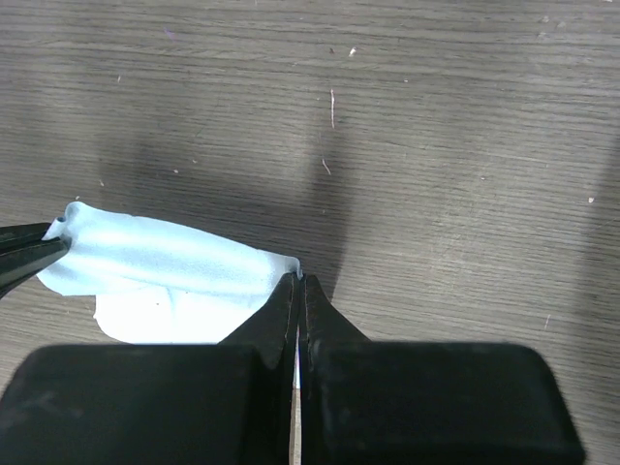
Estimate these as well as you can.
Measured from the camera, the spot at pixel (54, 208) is 215 mm away.
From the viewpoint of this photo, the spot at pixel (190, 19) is 171 mm away.
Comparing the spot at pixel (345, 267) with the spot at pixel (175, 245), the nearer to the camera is the spot at pixel (175, 245).
